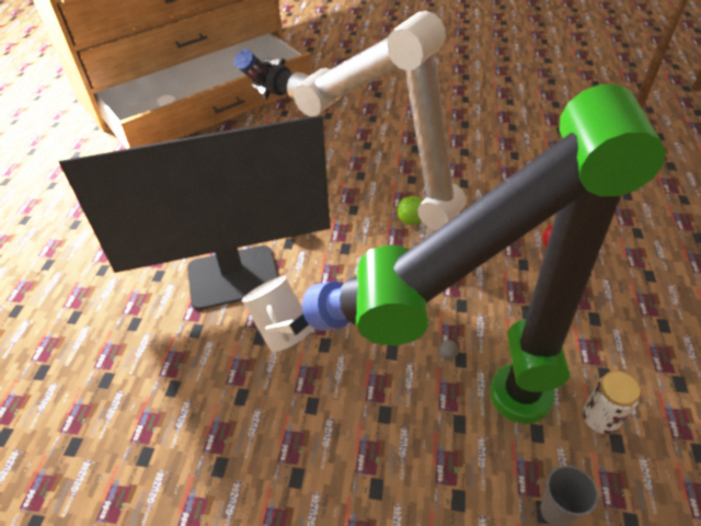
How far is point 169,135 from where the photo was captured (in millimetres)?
1782

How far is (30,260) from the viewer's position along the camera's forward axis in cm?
148.3

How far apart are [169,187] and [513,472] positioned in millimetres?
896

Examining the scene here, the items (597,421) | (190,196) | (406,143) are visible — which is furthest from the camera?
(406,143)

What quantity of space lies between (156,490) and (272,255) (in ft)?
2.038

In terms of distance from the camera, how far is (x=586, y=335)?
1.278m

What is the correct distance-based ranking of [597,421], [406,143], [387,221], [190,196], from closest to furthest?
[597,421] < [190,196] < [387,221] < [406,143]

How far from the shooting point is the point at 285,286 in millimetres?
975

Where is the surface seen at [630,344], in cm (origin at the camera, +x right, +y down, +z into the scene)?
(63.0, 18.4, 125.9)

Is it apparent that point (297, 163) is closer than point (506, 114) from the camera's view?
Yes

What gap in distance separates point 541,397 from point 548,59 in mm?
1489

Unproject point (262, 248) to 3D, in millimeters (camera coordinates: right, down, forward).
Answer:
(-233, -39, 1478)

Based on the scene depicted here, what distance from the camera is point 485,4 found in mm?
2471

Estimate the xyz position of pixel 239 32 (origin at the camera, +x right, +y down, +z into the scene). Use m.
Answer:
(-0.386, -0.800, 1.941)

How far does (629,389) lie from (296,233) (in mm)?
792

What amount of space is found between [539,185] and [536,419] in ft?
1.995

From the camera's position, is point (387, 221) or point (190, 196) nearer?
point (190, 196)

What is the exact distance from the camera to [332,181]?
167.3 cm

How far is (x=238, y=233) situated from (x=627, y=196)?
3.594ft

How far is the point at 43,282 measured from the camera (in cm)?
142.9

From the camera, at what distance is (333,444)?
3.667ft

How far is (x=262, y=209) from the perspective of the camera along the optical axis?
1286 mm
